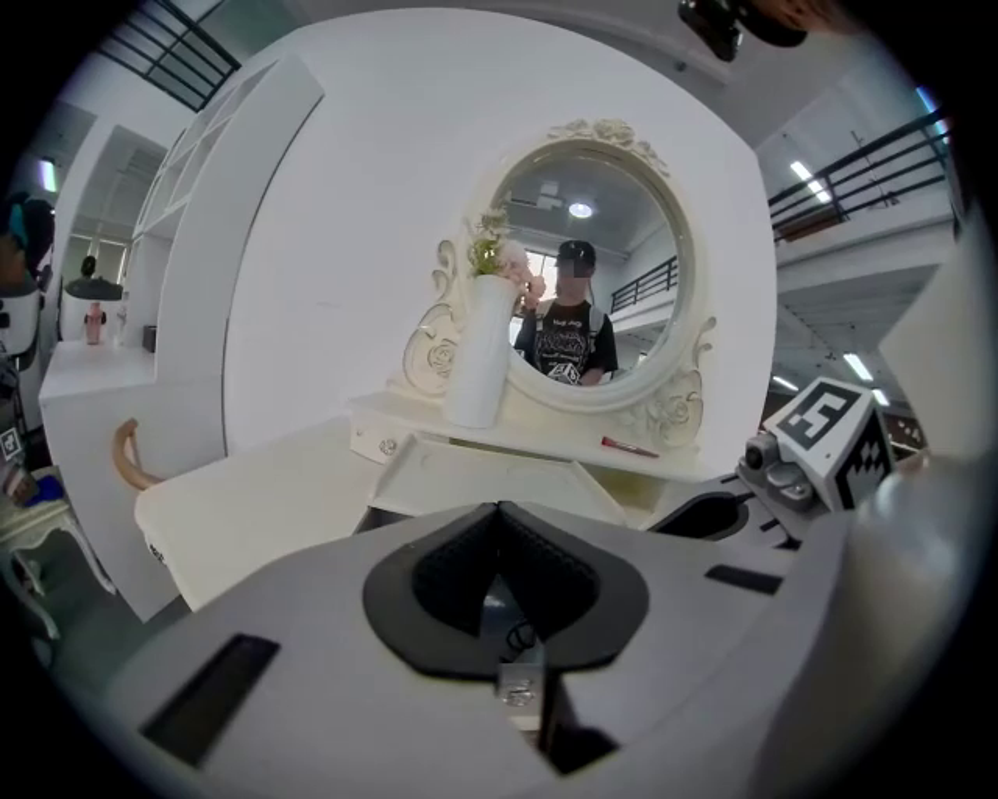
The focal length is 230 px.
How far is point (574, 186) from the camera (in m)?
0.41
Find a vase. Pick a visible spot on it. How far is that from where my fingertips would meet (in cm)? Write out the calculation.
Where the fingertips would meet: at (513, 502), depth ≈ 11.0 cm
Vase: at (476, 384), depth ≈ 34.8 cm
Forward = object depth − fingertip depth = 34.8 − 11.0 = 23.8 cm
Right of the fingertips ≈ -3.9 cm
Down from the fingertips ≈ -6.8 cm
Total distance = √(forward² + right² + down²) = √(23.8² + (-3.9)² + (-6.8)²) = 25.1 cm
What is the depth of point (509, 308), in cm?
35.5
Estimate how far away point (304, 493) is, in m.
0.24
